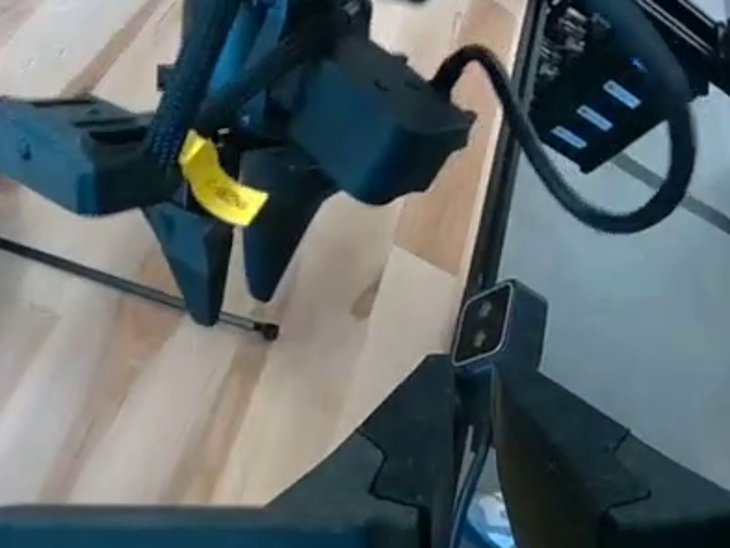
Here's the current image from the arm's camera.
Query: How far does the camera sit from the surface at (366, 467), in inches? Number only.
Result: 2.6
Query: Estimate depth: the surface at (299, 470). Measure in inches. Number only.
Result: 11.1
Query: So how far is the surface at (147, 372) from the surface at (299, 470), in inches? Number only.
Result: 3.2
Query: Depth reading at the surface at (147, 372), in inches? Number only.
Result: 10.8
